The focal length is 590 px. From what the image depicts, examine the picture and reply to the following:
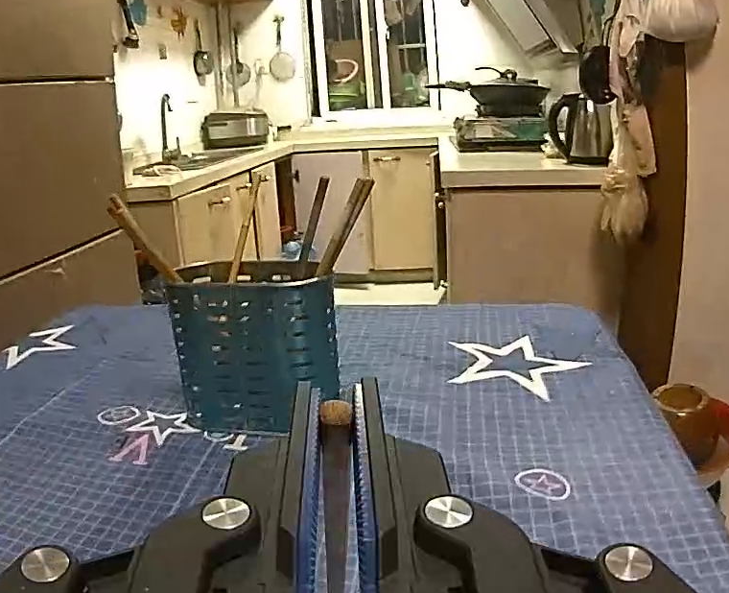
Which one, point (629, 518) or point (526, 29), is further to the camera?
point (526, 29)

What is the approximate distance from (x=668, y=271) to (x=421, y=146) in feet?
5.97

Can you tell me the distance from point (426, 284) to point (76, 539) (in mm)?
2837

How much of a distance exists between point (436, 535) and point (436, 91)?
3582 mm

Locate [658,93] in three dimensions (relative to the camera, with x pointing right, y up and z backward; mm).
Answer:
(713, 468, -1233)

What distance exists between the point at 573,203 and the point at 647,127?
1.089ft

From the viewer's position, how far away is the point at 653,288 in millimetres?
1418

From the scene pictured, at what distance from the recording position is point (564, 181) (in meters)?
1.54

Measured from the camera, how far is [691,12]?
3.451 ft

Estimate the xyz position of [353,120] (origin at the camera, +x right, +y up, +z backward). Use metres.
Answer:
(-0.061, 1.051, -3.436)

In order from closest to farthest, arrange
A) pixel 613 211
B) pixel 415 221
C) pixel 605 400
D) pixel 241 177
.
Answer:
pixel 605 400, pixel 613 211, pixel 241 177, pixel 415 221

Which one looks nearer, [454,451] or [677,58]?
[454,451]

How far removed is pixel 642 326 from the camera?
1.51 metres

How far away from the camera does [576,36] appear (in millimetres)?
1958

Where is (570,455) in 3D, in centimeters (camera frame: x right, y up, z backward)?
(16.6, -13.0, -44.6)

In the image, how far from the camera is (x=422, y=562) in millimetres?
68

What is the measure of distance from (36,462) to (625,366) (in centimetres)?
58.5

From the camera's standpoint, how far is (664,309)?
4.537ft

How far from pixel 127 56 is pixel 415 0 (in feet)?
6.00

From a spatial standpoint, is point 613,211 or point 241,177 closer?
point 613,211

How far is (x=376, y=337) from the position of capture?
70.9cm

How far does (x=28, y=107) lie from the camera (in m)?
0.94

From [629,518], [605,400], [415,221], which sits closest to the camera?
[629,518]
